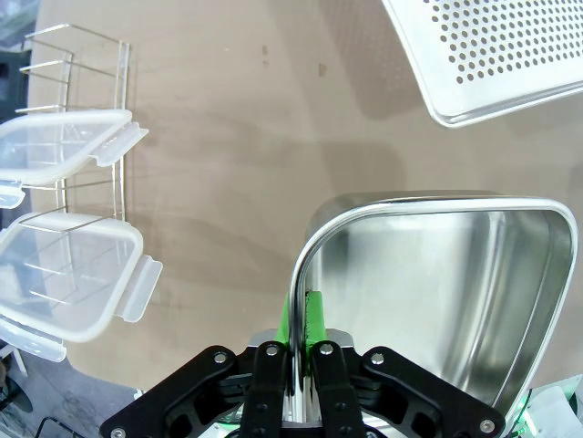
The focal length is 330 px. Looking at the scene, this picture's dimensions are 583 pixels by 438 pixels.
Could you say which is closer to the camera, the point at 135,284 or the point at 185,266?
the point at 135,284

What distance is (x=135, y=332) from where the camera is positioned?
1.231 ft

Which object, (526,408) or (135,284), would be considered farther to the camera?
(526,408)

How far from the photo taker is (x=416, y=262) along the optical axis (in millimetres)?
203

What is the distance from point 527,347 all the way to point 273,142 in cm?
27.4

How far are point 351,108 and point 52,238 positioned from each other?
352mm

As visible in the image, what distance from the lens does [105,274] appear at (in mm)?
265

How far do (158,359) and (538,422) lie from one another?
2.586 feet

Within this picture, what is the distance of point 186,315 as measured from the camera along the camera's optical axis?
14.27 inches

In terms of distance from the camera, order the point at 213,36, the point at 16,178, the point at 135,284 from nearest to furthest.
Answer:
the point at 16,178, the point at 135,284, the point at 213,36

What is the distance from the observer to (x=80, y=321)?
0.719ft

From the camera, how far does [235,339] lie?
0.366 m

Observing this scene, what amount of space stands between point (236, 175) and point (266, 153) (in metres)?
0.037

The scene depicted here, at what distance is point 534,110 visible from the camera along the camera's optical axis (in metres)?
0.284

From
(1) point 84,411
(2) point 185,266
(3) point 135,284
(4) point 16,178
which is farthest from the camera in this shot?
(1) point 84,411

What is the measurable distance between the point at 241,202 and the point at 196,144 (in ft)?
0.245

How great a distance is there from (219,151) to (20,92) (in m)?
1.599

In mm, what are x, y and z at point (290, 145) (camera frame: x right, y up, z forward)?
(-2, 71, 313)

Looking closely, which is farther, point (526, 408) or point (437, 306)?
point (526, 408)

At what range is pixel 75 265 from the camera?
27.6cm

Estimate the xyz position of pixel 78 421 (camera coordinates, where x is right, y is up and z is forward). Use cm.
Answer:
(-143.1, -135.2, 158.2)

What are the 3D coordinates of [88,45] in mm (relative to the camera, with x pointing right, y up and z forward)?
(-237, 204, 296)

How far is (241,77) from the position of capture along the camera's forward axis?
30.0cm
